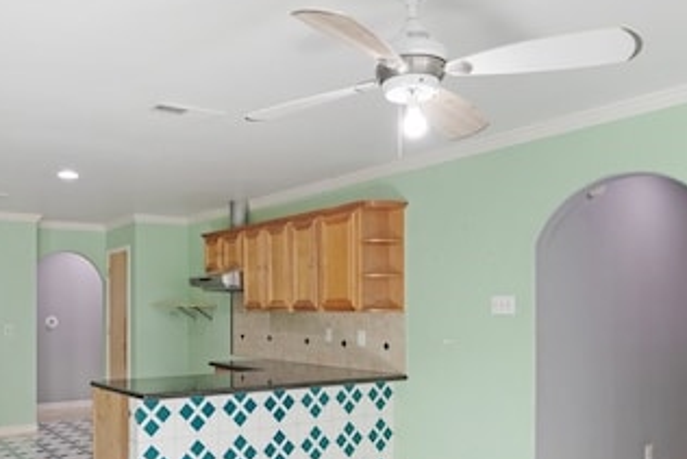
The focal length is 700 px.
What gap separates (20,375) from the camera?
6823 mm

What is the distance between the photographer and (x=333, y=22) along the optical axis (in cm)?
177

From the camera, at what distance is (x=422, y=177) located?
4916 mm

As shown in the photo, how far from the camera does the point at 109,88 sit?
3.21 meters

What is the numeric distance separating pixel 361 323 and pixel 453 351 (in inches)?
37.6

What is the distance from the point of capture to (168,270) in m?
7.56

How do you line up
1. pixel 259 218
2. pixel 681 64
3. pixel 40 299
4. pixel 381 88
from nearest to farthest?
pixel 381 88, pixel 681 64, pixel 259 218, pixel 40 299

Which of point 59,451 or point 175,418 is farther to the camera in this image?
point 59,451

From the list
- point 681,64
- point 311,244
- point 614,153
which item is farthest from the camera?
point 311,244

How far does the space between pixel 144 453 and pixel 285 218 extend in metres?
2.32

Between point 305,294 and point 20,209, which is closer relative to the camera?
point 305,294

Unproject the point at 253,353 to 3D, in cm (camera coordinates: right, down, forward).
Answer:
(-90, 122, 669)

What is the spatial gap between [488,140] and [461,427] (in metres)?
1.80

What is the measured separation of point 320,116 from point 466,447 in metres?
2.28

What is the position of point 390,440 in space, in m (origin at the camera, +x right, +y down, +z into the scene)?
(0.32, 1.51, 4.94)

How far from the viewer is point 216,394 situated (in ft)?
13.3

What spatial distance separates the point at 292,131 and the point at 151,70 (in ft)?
4.08

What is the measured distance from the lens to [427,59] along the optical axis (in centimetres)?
205

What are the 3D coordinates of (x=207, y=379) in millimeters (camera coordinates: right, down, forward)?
(-935, 1025, 4614)

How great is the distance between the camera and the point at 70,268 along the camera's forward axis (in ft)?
29.7

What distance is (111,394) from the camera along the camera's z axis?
13.5 ft

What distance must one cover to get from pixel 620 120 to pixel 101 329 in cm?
740
